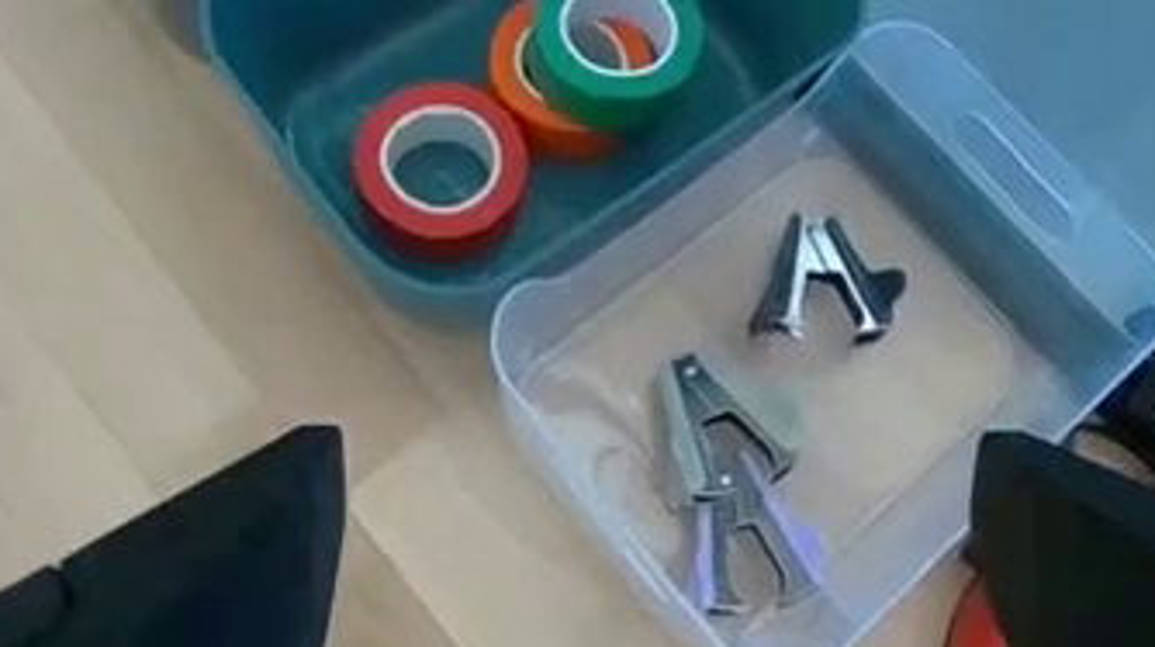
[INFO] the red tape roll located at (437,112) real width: 61 millimeters
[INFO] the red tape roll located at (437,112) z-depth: 411 millimeters
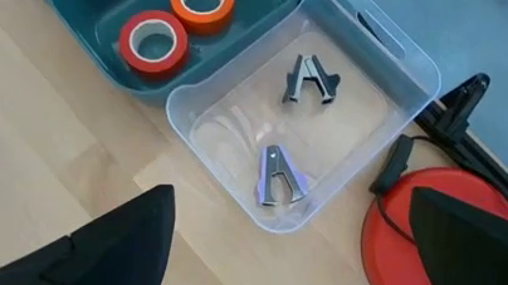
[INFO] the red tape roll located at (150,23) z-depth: 378 millimeters
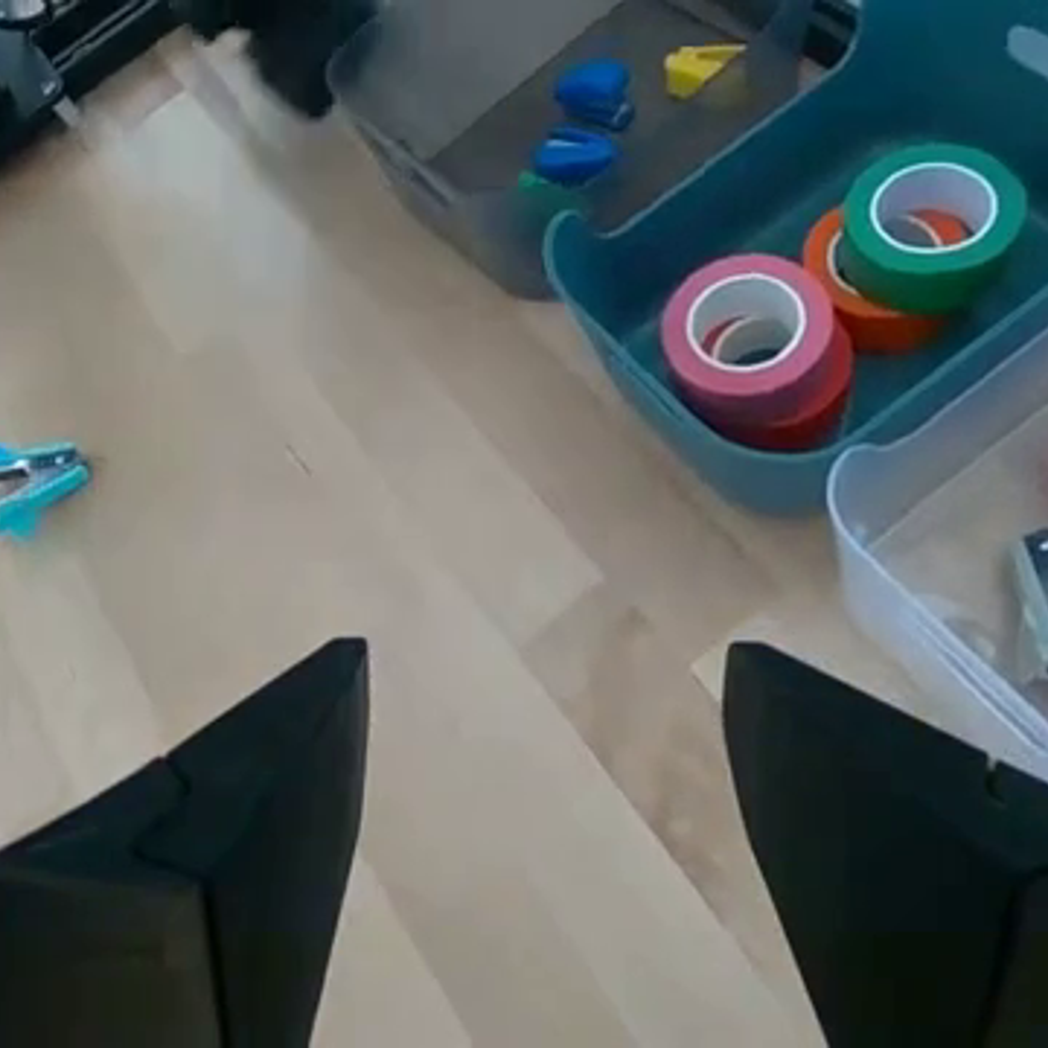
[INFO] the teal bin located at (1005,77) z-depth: 363 millimeters
